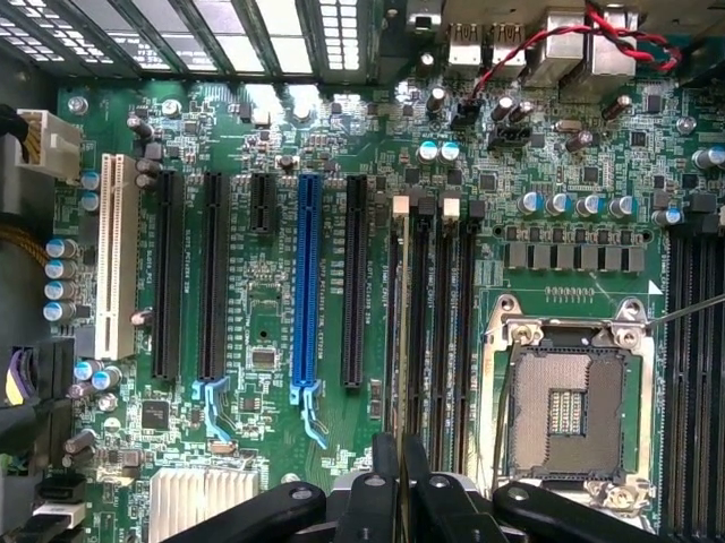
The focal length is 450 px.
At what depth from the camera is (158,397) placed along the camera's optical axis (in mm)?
199

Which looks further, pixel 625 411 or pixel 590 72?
pixel 625 411

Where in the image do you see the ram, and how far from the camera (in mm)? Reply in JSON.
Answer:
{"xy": [400, 329], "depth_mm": 194}

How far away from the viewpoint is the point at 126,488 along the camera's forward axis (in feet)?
0.652

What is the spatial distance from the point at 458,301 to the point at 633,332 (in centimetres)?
7.7

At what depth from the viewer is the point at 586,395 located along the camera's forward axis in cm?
19.7

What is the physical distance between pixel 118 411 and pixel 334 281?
114mm

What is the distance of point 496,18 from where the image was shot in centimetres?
17.7

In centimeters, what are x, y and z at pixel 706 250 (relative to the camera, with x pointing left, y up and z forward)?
(-15.2, 1.2, 19.4)

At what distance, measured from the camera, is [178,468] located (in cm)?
19.7

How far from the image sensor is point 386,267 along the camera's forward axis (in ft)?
0.653

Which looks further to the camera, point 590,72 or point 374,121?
point 374,121

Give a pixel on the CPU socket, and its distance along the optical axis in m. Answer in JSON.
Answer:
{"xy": [564, 406], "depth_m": 0.197}

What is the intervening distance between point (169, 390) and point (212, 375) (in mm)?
24

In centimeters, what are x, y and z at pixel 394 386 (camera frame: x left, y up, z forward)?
(-1.5, -4.9, 19.9)

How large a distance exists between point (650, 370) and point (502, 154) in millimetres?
118

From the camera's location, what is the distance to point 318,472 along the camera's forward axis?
19.9 centimetres

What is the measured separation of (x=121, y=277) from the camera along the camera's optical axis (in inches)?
7.35

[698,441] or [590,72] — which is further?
[698,441]
